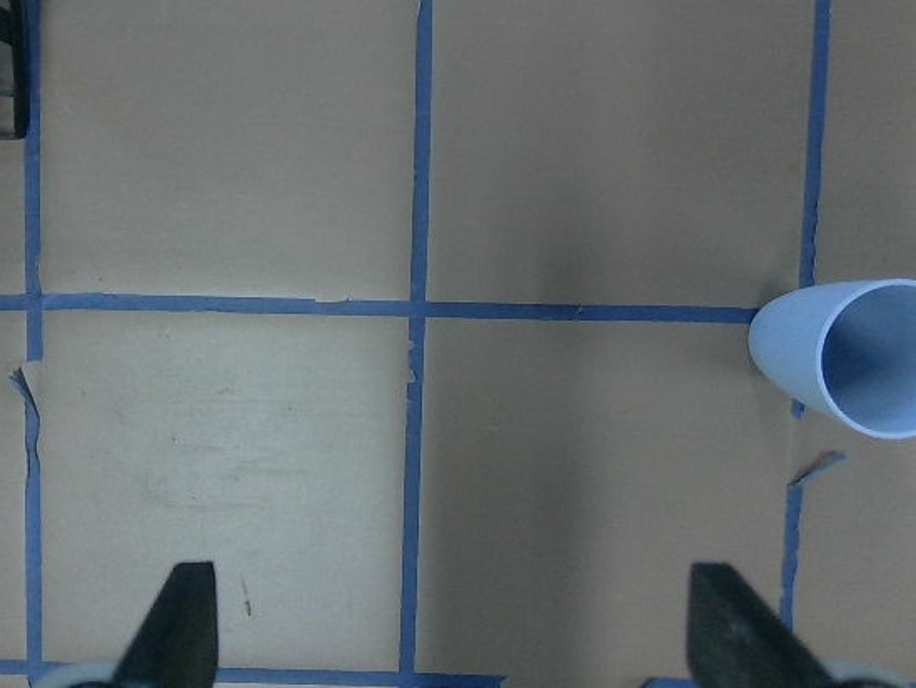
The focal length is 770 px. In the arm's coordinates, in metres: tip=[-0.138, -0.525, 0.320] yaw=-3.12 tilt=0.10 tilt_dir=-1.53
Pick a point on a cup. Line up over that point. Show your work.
Cup: at (858, 363)
Spot straight below the gripper: (412, 387)
Offset right in the picture ≈ 0.267 m
Offset up in the picture ≈ 0.012 m
Picture right, in the arm's axes = (cos(yaw), sin(yaw)) = (cos(-3.12), sin(-3.12)) = (-1.000, -0.022)
Picture up, in the arm's axes = (-sin(yaw), cos(yaw)) = (0.022, -1.000)
Move = offset right × picture right + offset up × picture up = 0.267 × (-1.000, -0.022) + 0.012 × (0.022, -1.000) = (-0.267, -0.018) m
Target = tip + move = (-0.138, -0.525) + (-0.267, -0.018) = (-0.405, -0.543) m
Distance to move = √((-0.267)² + (-0.018)²) = 0.268 m
Lined up before moving (within 0.02 m)? 0.268 ≥ 0.02, so no
